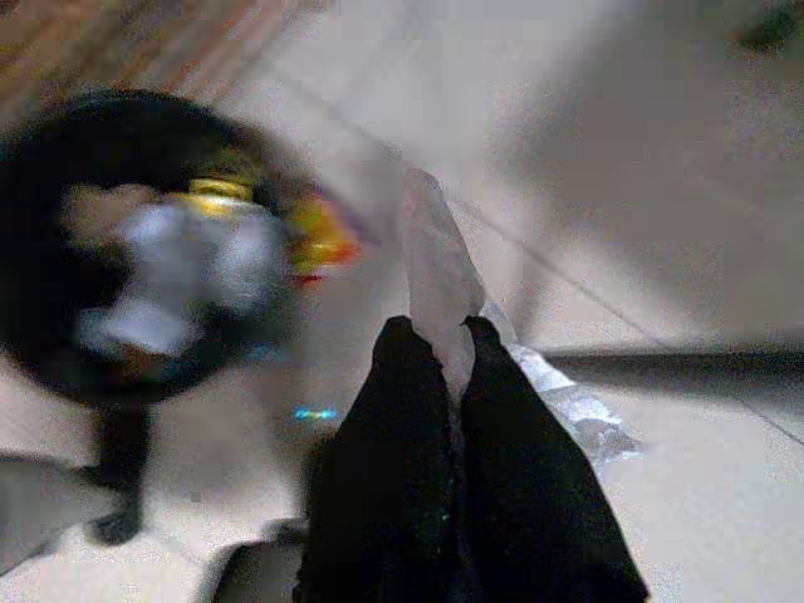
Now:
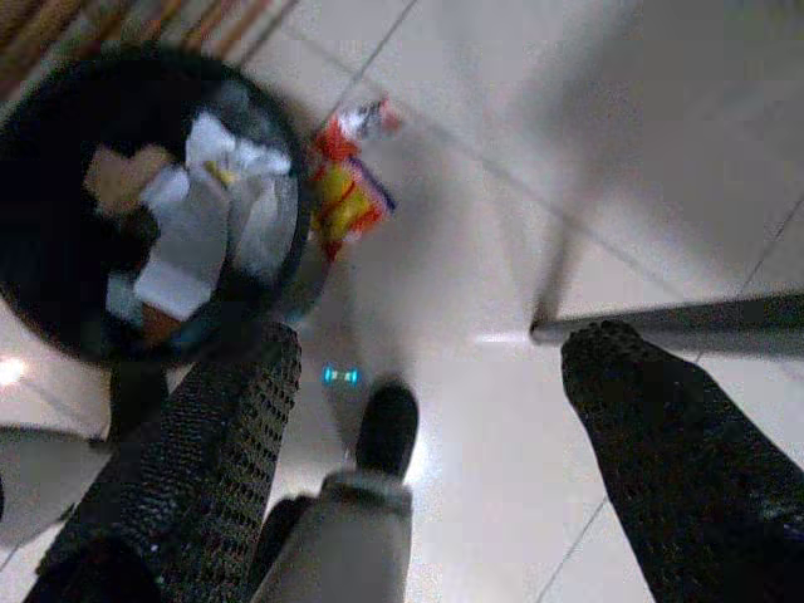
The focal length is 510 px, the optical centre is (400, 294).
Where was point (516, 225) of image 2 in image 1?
[487, 260]
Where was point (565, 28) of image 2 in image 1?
[533, 74]
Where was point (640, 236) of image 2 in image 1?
[604, 272]
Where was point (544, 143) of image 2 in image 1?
[513, 182]
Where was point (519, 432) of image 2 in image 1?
hidden
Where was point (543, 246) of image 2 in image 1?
[512, 281]
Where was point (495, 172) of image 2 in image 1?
[466, 209]
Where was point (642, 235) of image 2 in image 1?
[607, 271]
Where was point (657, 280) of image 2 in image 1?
[621, 314]
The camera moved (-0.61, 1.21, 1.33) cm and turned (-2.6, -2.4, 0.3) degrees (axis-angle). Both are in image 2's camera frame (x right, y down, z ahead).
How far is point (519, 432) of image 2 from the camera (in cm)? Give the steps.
Match in image 1: hidden, so can't triangulate
Estimated depth ~ 63.0 cm
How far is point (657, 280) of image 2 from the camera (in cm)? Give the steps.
Match in image 1: (621, 314)
Lens distortion: small
With the camera's turn undone = (621, 314) rotated by (2.6, 2.4, -0.3) degrees = (647, 290)
Shift in x = 647 - 657 = -10 px
Pixels from centre = 647 - 400 = 247 px
Depth = (focal length * move right - pixels from centre * move ahead) / shift = (510 * (-0.61) - 247 * 1.33) / (-10) = (-311.1 - 328.51) / (-10) = -639.61 / (-10) = 64.0 cm
